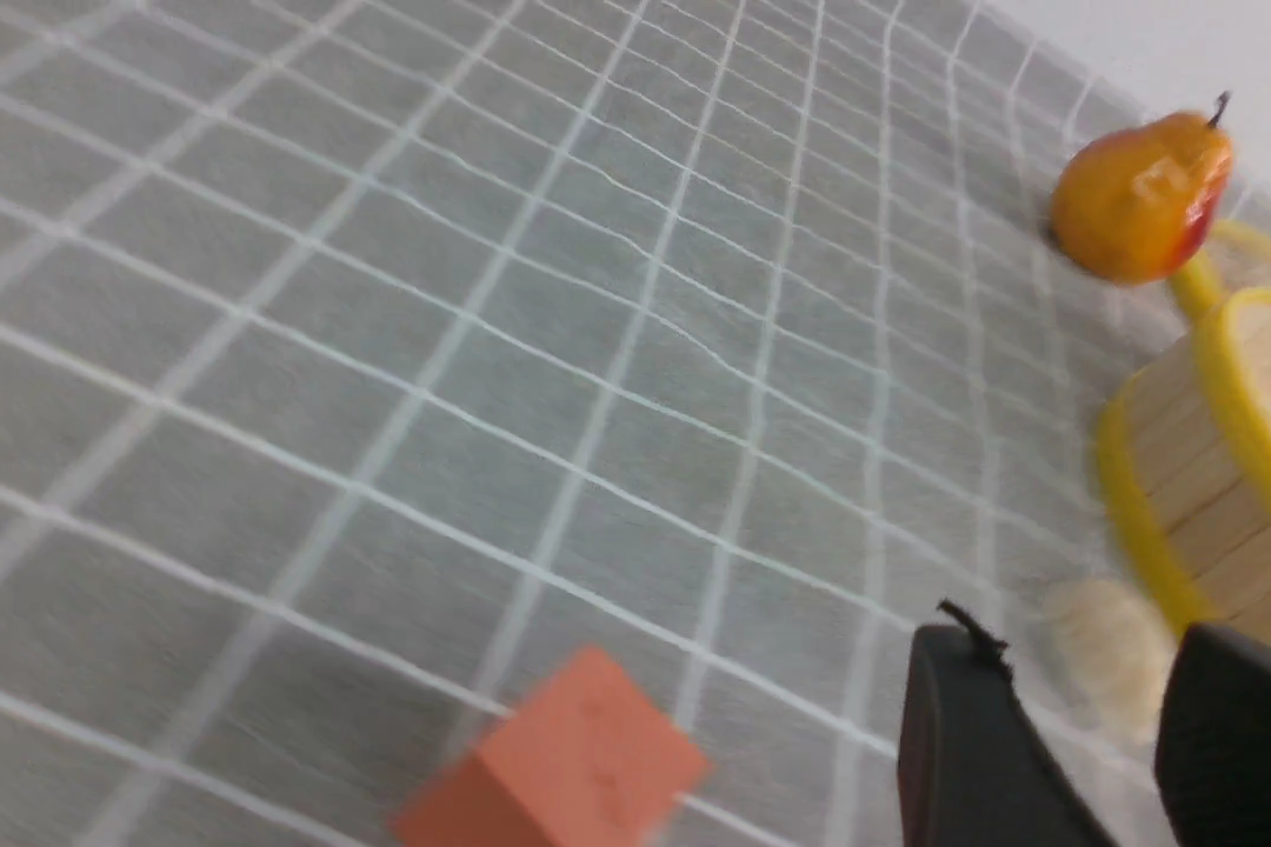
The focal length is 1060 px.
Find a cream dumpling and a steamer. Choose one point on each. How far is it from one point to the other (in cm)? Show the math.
Cream dumpling: pixel (1106, 654), depth ≈ 33.6 cm
Steamer: pixel (1225, 469), depth ≈ 38.4 cm
Difference in the image plane ≈ 8.4 cm
Depth difference = 38.4 − 33.6 = 4.8 cm
Straight-line distance = √(difference in the image plane² + depth difference²) = √(8.4² + 4.8²) = 9.7 cm
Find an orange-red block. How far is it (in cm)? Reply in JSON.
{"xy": [560, 769], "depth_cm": 18.8}
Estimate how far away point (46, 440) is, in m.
0.221
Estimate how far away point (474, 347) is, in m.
0.303
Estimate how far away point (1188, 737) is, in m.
0.107
